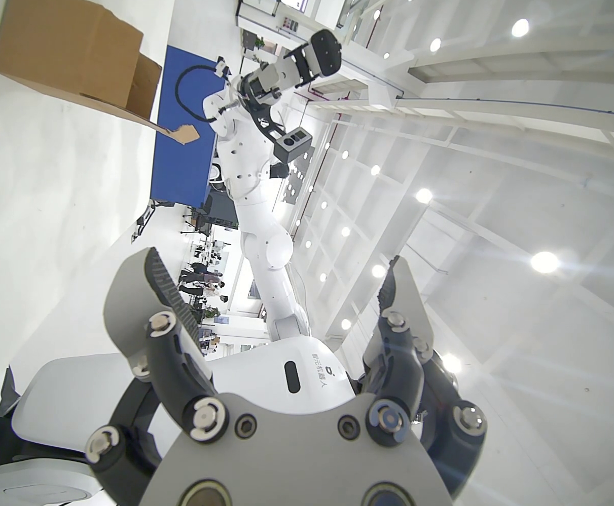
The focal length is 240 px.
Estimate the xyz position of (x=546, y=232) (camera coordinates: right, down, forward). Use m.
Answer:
(3.314, -0.285, 3.281)

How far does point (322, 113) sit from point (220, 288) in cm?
696.0

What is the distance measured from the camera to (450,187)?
4.69 m

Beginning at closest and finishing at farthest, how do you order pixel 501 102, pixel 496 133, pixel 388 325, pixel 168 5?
pixel 388 325 < pixel 168 5 < pixel 501 102 < pixel 496 133

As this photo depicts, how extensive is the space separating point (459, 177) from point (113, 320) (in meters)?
5.54

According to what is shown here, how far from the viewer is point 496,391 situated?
3.38m

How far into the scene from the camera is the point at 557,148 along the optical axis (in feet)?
10.72

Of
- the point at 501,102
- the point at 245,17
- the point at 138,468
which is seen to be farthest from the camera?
the point at 245,17

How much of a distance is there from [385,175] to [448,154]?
1.60 m

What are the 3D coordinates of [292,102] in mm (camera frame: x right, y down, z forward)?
(-491, -5260, 8397)

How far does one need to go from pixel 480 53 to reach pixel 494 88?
61.0 centimetres

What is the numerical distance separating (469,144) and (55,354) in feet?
21.02

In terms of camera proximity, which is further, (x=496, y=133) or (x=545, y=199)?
(x=496, y=133)

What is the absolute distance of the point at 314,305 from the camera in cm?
763.7

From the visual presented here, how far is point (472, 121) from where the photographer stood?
441.3 centimetres

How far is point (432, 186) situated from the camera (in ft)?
16.58

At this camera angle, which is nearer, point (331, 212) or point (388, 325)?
point (388, 325)

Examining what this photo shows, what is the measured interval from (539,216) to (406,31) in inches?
197.80

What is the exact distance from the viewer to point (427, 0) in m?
4.88

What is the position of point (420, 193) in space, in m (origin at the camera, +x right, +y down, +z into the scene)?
(2.403, -1.266, 5.209)

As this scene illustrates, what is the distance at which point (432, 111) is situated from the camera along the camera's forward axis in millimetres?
4779

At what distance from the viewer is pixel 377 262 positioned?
19.474 feet

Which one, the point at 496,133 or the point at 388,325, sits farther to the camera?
the point at 496,133
